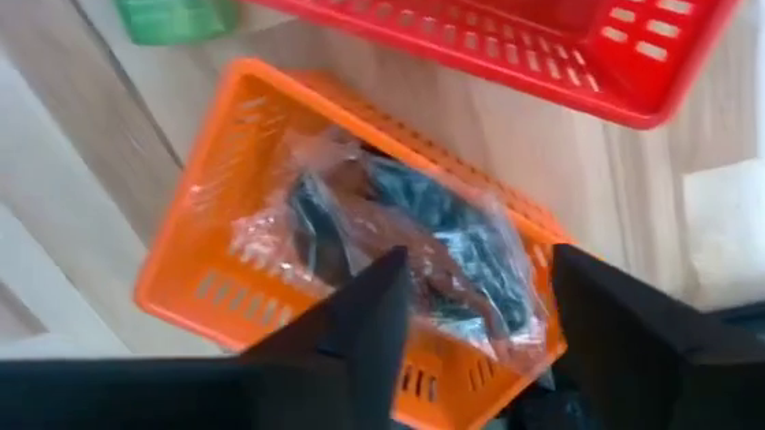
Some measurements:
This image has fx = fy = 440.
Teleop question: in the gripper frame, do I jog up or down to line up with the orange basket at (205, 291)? down
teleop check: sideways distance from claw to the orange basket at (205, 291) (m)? left 0.101
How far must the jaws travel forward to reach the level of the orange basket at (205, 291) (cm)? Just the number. 4.6
